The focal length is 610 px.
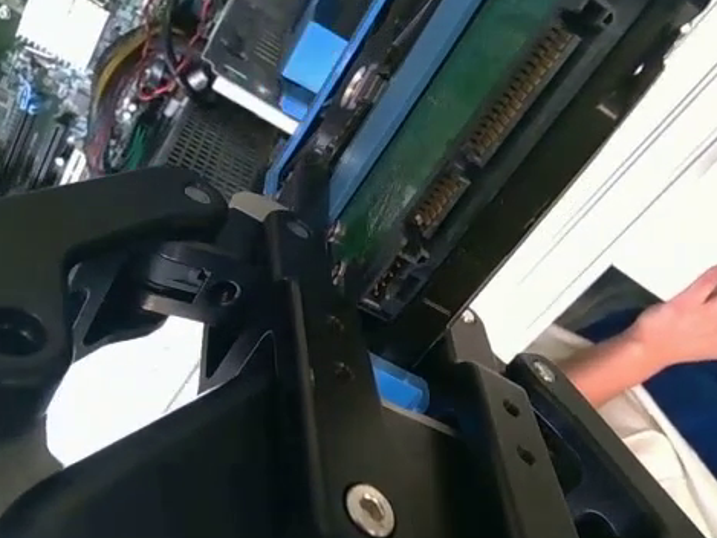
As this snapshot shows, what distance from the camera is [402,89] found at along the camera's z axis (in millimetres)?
130

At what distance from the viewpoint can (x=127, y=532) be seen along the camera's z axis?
6.0cm

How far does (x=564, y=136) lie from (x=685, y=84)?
0.414 m

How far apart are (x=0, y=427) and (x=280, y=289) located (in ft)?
0.143

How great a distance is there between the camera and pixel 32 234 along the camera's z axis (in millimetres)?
79

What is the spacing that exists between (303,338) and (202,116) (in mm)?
295

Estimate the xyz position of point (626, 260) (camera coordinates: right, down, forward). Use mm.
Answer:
(277, -9, 639)

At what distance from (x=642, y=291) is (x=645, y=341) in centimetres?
7.2

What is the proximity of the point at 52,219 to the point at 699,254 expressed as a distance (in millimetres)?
685

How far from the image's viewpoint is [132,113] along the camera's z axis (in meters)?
0.398

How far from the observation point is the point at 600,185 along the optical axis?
19.50 inches

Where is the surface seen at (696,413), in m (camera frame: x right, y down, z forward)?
(0.425, 0.182, 0.788)

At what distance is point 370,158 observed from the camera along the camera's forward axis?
0.133 m

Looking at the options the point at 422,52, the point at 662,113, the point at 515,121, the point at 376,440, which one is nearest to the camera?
the point at 376,440

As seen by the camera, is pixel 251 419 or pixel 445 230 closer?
pixel 251 419

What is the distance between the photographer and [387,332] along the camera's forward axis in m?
0.120

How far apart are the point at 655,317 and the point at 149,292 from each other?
76.3cm

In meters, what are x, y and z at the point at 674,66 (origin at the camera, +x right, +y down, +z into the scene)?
(0.227, -0.145, 0.436)

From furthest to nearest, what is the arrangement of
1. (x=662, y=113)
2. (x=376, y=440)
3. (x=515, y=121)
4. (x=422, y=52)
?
(x=662, y=113) > (x=422, y=52) > (x=515, y=121) > (x=376, y=440)

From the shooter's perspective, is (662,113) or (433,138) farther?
(662,113)

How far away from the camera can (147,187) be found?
101mm

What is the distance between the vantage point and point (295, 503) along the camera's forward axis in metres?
0.067

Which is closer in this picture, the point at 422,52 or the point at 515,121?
the point at 515,121
